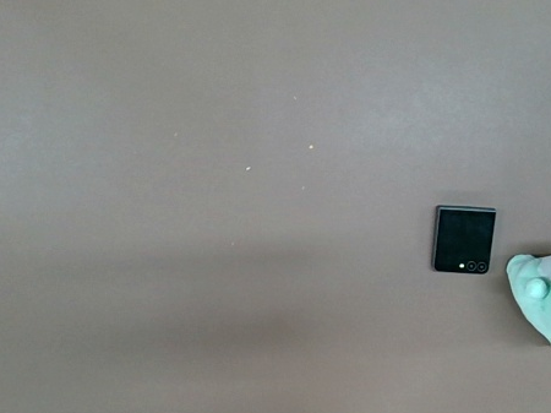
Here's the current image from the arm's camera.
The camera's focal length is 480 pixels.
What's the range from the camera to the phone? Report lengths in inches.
about 23.3 in
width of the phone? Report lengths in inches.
about 2.8 in
